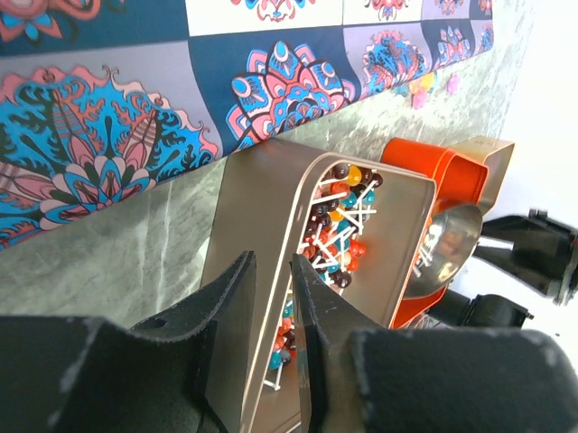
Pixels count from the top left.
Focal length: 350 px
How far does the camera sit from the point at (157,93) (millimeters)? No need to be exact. 148mm
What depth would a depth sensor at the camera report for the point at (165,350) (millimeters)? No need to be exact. 47mm
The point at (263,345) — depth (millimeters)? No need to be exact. 181mm
